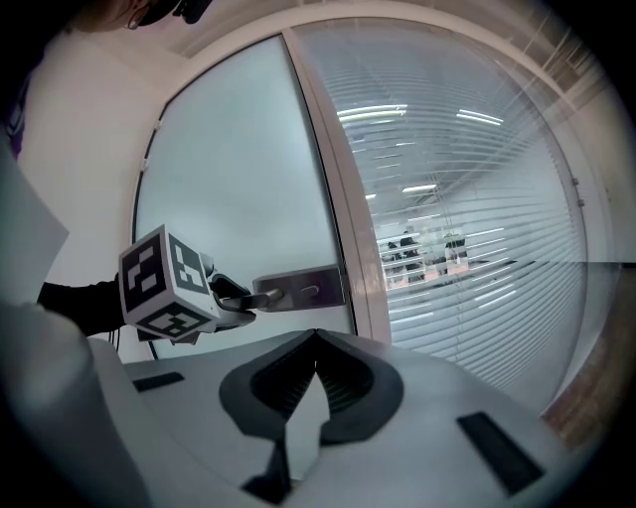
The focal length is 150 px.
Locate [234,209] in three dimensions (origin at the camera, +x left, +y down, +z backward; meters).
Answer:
(0.188, -0.101, -0.302)

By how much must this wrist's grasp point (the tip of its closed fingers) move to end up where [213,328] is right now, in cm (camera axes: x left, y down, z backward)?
(9.9, 2.2, -1.8)

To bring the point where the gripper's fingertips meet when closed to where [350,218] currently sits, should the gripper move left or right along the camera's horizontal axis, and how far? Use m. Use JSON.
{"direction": "right", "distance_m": 0.057}

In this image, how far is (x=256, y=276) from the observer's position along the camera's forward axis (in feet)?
0.947

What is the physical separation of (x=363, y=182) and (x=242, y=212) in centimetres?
25.0

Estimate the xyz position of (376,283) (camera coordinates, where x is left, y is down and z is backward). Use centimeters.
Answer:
(-8.9, 4.3, -22.0)

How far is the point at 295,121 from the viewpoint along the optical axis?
0.279 meters

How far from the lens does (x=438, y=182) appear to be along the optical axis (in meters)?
0.219

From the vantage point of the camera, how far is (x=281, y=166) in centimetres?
28.2

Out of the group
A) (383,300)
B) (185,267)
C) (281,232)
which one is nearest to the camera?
(185,267)

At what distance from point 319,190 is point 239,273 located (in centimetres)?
23.3

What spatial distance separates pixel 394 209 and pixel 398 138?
15.4cm

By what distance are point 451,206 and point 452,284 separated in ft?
0.467

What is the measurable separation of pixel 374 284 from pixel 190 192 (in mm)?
516

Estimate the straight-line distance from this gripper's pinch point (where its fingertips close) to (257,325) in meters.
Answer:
0.243

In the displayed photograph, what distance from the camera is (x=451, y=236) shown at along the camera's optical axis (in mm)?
217

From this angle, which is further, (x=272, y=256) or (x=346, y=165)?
(x=272, y=256)

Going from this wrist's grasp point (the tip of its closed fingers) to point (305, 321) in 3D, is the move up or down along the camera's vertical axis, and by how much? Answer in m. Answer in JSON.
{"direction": "down", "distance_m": 0.075}

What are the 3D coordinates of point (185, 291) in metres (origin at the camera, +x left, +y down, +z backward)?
(0.100, 0.027, -0.090)

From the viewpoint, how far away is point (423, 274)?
8.91 inches

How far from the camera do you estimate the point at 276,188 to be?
0.283 meters

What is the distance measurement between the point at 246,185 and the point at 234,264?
0.583ft

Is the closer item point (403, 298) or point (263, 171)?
point (403, 298)

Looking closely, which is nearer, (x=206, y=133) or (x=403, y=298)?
(x=403, y=298)

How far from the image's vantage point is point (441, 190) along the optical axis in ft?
0.718

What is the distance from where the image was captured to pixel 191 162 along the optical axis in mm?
341

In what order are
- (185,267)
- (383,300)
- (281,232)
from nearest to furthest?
(185,267) → (383,300) → (281,232)
